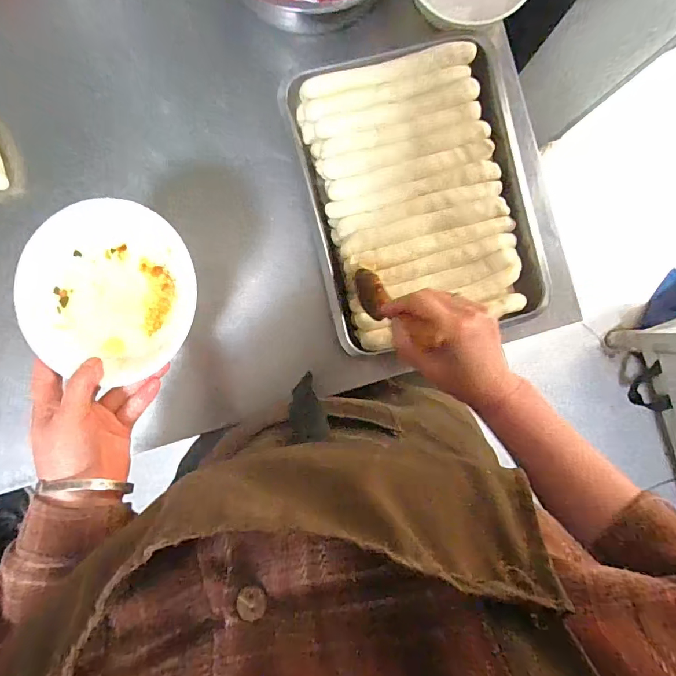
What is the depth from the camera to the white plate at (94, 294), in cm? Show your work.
Edges: (105, 197), (105, 391)
True span across the line of sight ≈ 15.8 cm
Span in the image = 391 - 197 = 194 px
Focal length ≈ 440 px
Depth = focal length × true span / span in the image = 440 × 15.8 / 194 = 35.8 cm
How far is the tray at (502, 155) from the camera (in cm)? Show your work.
Edges: (319, 69), (386, 351)
True span across the line of sight ≈ 34.1 cm
Span in the image = √((386 - 319)² + (351 - 69)²) = 290 px
Depth = focal length × true span / span in the image = 440 × 34.1 / 290 = 51.7 cm
